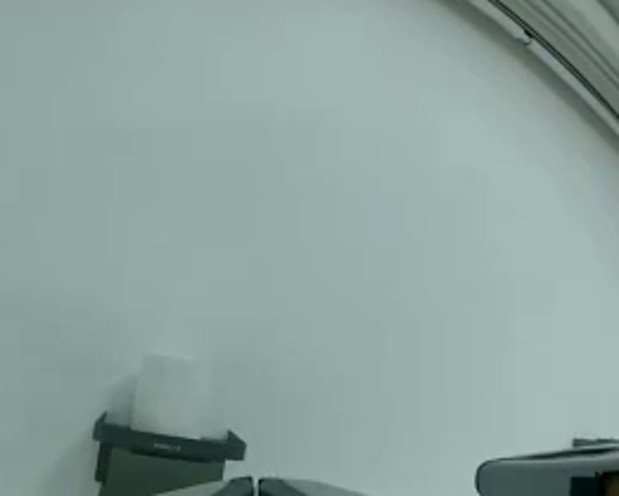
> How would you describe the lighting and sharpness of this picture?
The picture is dim and soft, with a cool greenish tint and little fine detail.
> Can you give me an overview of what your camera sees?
Most of the view is a plain, pale grey-green surface. Near the bottom left there is a dark, tray-like object with a whitish piece rising behind it, and a rounded grey object sits at the bottom right. A curved, ridged edge crosses the top right corner.
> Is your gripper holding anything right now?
Nothing that I can see.
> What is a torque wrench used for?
It tightens a bolt or nut to a chosen torque so that it is neither too loose nor too tight.
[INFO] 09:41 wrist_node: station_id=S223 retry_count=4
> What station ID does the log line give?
S223
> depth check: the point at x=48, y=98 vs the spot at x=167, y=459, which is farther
the point at x=48, y=98
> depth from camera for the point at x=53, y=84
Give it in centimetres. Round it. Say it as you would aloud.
fifty centimetres
